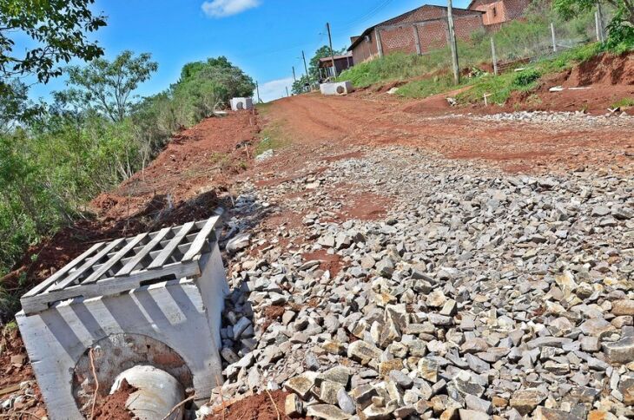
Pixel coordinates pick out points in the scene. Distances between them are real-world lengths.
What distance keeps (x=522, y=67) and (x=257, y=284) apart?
16.0 metres

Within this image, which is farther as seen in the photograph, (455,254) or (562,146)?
(562,146)

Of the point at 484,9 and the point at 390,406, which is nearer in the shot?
the point at 390,406

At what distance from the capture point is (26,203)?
7.38 metres

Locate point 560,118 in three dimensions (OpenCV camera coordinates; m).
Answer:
(5.55, -2.09, 10.20)

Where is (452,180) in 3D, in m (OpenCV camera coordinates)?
(2.00, -0.44, 6.62)

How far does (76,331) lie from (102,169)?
9.74 meters

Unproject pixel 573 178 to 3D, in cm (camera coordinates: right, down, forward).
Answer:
(321, -40, 559)

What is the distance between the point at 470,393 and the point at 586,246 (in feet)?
6.91

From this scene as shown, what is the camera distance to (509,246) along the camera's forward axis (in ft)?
14.1

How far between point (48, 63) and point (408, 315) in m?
6.26

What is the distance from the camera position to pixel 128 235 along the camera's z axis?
23.8 feet

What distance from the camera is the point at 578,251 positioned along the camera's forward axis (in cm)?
391

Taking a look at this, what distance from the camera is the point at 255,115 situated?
2400 cm

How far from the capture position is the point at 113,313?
12.2 feet

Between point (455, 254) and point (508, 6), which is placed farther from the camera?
point (508, 6)

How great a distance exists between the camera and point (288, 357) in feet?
11.4

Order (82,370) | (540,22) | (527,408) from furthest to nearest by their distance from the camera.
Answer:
(540,22), (82,370), (527,408)

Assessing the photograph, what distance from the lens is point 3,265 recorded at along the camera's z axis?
6.60 meters

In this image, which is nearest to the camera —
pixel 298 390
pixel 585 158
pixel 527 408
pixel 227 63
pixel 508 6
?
pixel 527 408

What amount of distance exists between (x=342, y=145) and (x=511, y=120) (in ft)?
13.8

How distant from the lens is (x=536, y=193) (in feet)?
17.5

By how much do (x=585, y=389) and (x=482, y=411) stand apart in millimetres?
606
